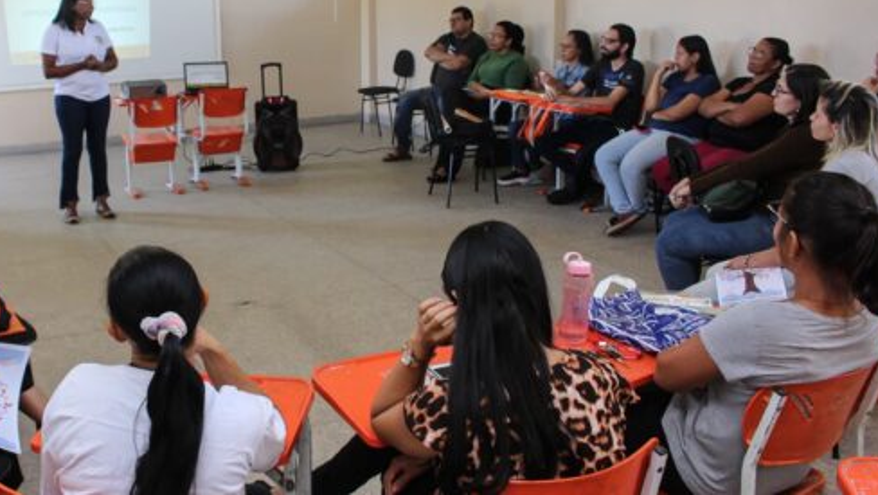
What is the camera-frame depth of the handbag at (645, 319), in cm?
229.3
